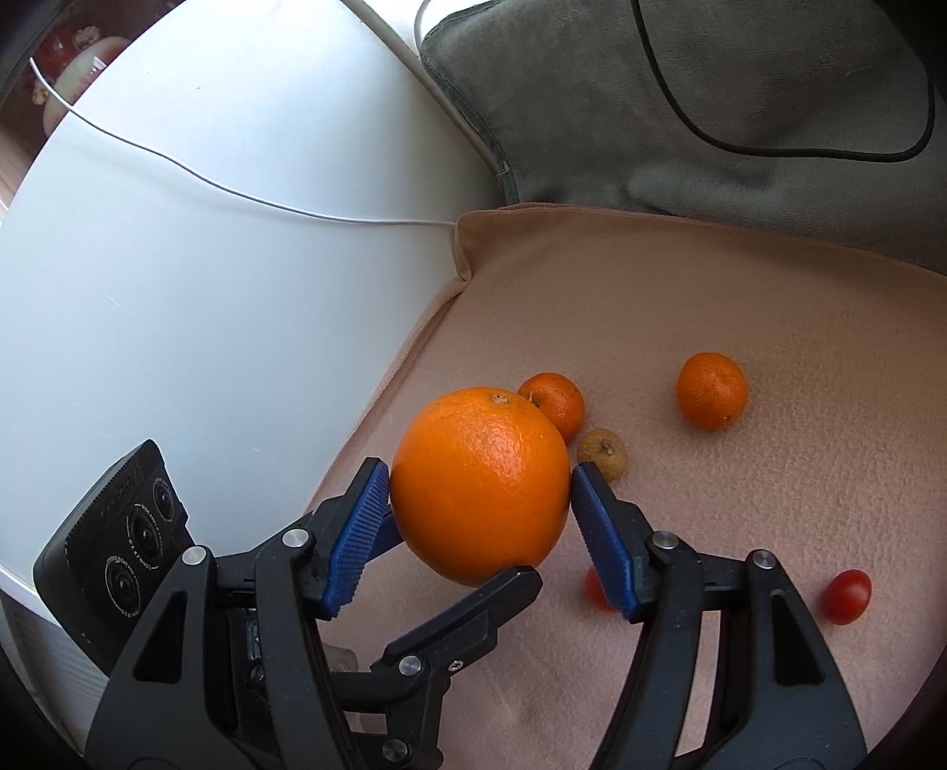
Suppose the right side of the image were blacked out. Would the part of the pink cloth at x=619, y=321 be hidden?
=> yes
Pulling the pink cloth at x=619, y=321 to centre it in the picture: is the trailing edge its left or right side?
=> right
